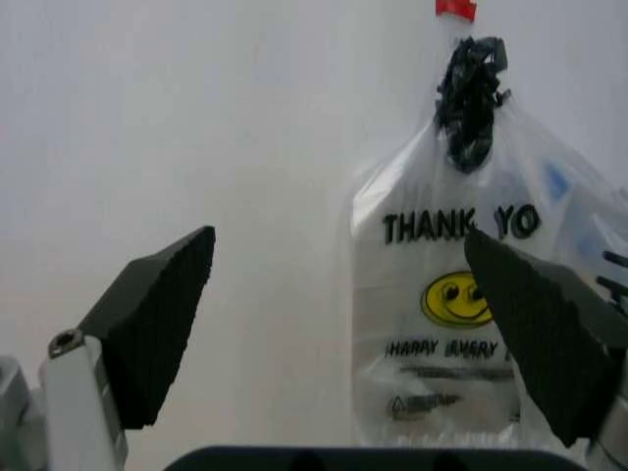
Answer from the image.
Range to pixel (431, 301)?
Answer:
46.9 cm.
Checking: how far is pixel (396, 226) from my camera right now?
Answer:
45.0 cm.
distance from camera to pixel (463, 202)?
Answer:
45.4 cm.
